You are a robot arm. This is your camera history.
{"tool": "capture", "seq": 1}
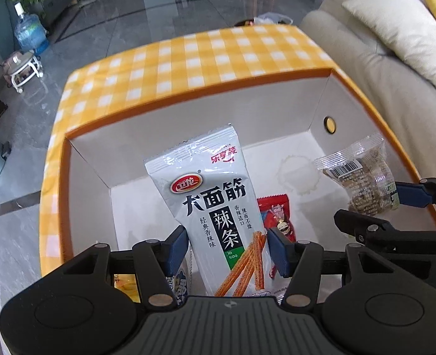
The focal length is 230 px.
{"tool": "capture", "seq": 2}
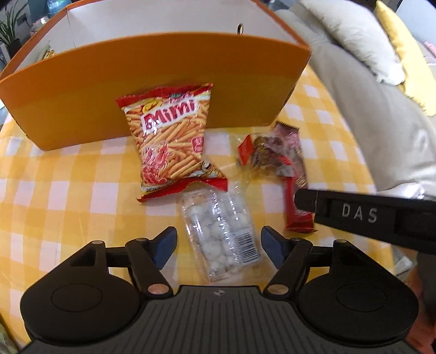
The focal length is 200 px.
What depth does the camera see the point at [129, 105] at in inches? 6.1 inches
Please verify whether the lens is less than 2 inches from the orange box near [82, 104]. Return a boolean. false
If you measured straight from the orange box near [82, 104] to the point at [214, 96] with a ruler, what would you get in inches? 4.8 inches
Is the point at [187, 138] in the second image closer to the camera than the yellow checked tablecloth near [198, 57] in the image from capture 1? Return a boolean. true
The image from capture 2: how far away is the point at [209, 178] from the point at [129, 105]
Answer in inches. 3.7 inches
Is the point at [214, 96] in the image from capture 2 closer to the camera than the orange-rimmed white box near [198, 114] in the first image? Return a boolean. true
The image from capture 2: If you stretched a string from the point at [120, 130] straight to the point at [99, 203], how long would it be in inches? 3.0 inches
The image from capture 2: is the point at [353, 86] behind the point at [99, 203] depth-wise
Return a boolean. true
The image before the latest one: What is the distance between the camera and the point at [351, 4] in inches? 17.3 inches
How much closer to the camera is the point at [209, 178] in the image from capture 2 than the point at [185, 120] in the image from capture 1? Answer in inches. 2.3 inches
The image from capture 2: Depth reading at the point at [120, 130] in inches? 7.4 inches
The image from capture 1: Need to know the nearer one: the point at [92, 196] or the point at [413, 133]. the point at [92, 196]
